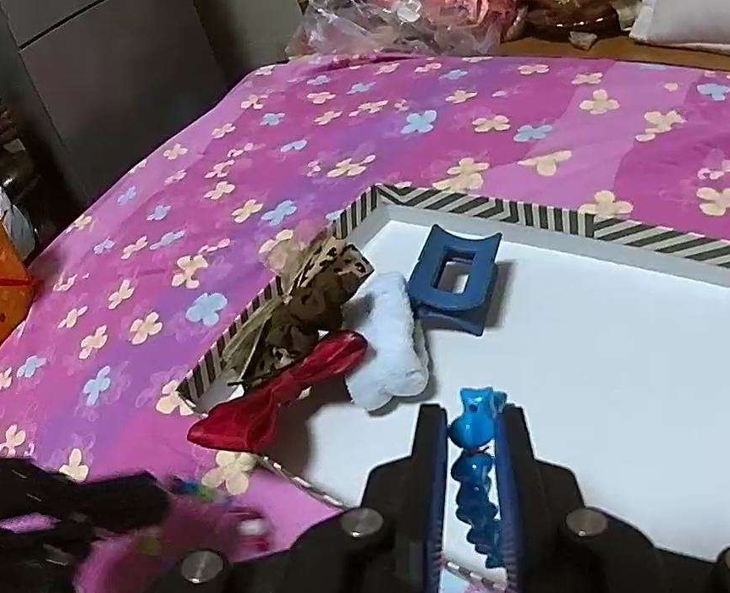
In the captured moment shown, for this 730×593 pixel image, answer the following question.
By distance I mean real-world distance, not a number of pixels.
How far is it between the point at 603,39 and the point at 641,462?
76.4 centimetres

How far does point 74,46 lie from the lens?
106.3 centimetres

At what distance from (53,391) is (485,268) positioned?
1.352 ft

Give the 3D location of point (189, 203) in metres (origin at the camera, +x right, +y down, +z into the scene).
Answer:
(-0.222, -0.112, 0.613)

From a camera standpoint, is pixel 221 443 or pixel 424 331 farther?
pixel 424 331

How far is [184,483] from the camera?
299mm

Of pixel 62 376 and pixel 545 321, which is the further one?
pixel 62 376

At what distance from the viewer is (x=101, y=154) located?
4.007 feet

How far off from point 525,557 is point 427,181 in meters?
0.425

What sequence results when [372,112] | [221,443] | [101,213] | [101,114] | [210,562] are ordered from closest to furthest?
[210,562] → [221,443] → [372,112] → [101,213] → [101,114]

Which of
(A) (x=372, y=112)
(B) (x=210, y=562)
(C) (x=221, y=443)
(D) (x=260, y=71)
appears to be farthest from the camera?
(D) (x=260, y=71)

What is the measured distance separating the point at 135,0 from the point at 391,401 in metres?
1.377

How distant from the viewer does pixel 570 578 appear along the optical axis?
63mm

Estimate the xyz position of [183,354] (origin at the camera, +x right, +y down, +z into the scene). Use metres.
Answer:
(-0.148, 0.046, 0.399)

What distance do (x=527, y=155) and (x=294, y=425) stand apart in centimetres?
31.4

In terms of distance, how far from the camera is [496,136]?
0.489 meters

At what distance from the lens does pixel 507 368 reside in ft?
0.929

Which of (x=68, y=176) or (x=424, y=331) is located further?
(x=68, y=176)

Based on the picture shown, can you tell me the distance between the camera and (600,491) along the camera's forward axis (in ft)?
0.695

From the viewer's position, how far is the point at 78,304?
1.746 feet

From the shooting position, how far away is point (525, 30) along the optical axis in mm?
794

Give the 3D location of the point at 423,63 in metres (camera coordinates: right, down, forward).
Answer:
(0.079, -0.357, 0.734)

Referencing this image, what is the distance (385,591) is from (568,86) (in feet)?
1.938
